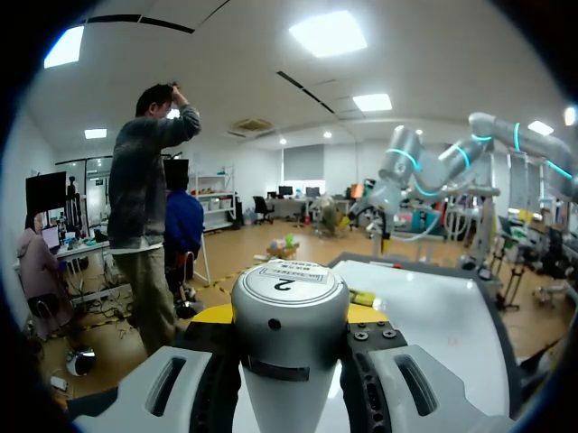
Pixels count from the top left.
1. Which sits closer to the camera, the surface at (346, 145) or the surface at (354, 126), in this frame? Reply in plain English.
The surface at (354, 126) is nearer.
2. Which sits closer to the camera, the surface at (236, 152) or the surface at (413, 80), in this frame? Reply in plain English.
The surface at (413, 80) is nearer.
3. Which sits closer to the camera, the surface at (189, 191) or the surface at (309, 203), in this frame? Reply in plain English.
The surface at (189, 191) is nearer.
4. Quick one: depth of the surface at (371, 170)? A rough figure will do. Reply in plain English.
Maybe 4.6 m.
5. What distance separates the surface at (346, 145) from the surface at (189, 191)? A rough figure will do. Reply in plain English.
Approximately 4.3 m.
